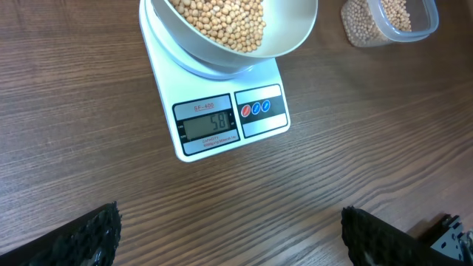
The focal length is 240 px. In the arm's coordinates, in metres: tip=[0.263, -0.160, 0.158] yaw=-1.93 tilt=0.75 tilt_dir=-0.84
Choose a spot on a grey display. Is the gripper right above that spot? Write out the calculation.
Grey display: at (205, 125)
Going straight down, the gripper lands at: (170, 193)
Error right in the picture ≈ 0.030 m
Error up in the picture ≈ 0.071 m
Picture right, in the arm's axes = (cos(yaw), sin(yaw)) = (cos(-1.93), sin(-1.93)) = (-0.352, -0.936)
Picture up, in the arm's axes = (-sin(yaw), cos(yaw)) = (0.936, -0.352)
Move = error right × picture right + error up × picture up = 0.030 × (-0.352, -0.936) + 0.071 × (0.936, -0.352) = (0.056, -0.053) m
Goal = tip + move = (0.263, -0.160) + (0.056, -0.053) = (0.319, -0.213) m
Distance to move = √(0.056² + (-0.053)²) = 0.077 m
Lined up (within 0.02 m)? 0.077 ≥ 0.02, so no
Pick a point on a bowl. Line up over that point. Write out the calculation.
Bowl: at (290, 15)
Going straight down, the gripper lands at: (170, 193)
Error right in the picture ≈ 0.105 m
Error up in the picture ≈ 0.192 m
Picture right, in the arm's axes = (cos(yaw), sin(yaw)) = (cos(-1.93), sin(-1.93)) = (-0.352, -0.936)
Picture up, in the arm's axes = (-sin(yaw), cos(yaw)) = (0.936, -0.352)
Move = error right × picture right + error up × picture up = 0.105 × (-0.352, -0.936) + 0.192 × (0.936, -0.352) = (0.143, -0.166) m
Goal = tip + move = (0.263, -0.160) + (0.143, -0.166) = (0.406, -0.326) m
Distance to move = √(0.143² + (-0.166)²) = 0.219 m
Lined up before moving (within 0.02 m)? 0.219 ≥ 0.02, so no
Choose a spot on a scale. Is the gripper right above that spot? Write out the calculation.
Scale: at (225, 104)
Going straight down, the gripper lands at: (170, 193)
Error right in the picture ≈ 0.052 m
Error up in the picture ≈ 0.098 m
Picture right, in the arm's axes = (cos(yaw), sin(yaw)) = (cos(-1.93), sin(-1.93)) = (-0.352, -0.936)
Picture up, in the arm's axes = (-sin(yaw), cos(yaw)) = (0.936, -0.352)
Move = error right × picture right + error up × picture up = 0.052 × (-0.352, -0.936) + 0.098 × (0.936, -0.352) = (0.073, -0.083) m
Goal = tip + move = (0.263, -0.160) + (0.073, -0.083) = (0.336, -0.243) m
Distance to move = √(0.073² + (-0.083)²) = 0.111 m
Lined up (within 0.02 m)? 0.111 ≥ 0.02, so no
